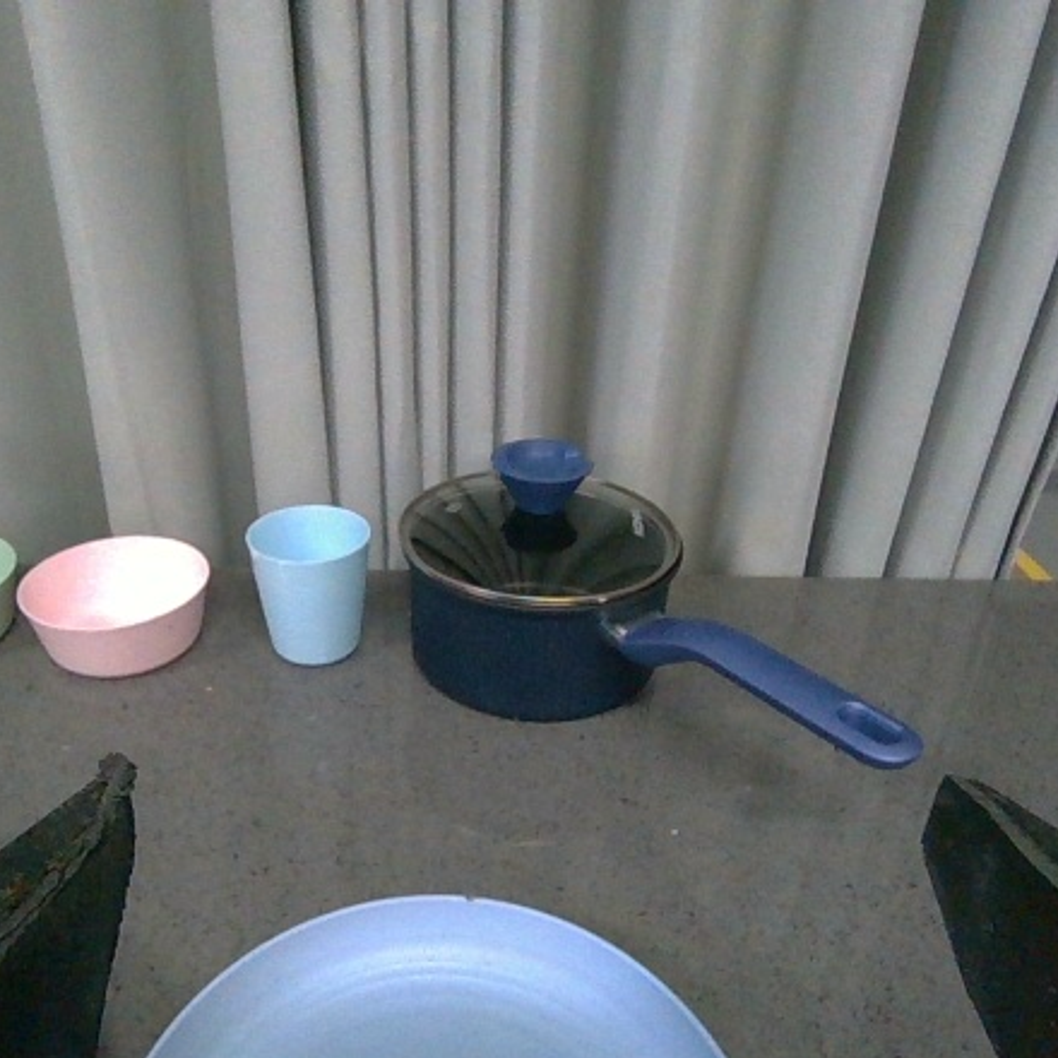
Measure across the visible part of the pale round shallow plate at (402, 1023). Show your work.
Real span ≈ 19.7 cm
Edges: (171, 1025), (700, 1025)
Apparent span = 700 - 171 = 529 px
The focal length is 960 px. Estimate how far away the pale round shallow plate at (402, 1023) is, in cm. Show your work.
Depth = focal length × real span / apparent span = 960 × 19.7 / 529 = 35.8 cm
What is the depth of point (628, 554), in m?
0.564
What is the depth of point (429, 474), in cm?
68.2
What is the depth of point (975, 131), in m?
0.543
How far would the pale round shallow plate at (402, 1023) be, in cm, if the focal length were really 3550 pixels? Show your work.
Depth = focal length × real span / apparent span = 3550 × 19.7 / 529 = 132.2 cm
